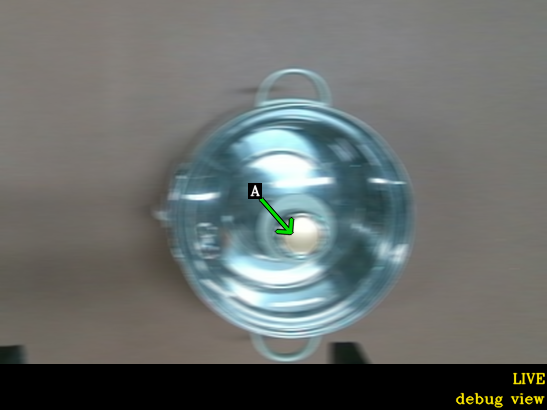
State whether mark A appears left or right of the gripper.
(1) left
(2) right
2
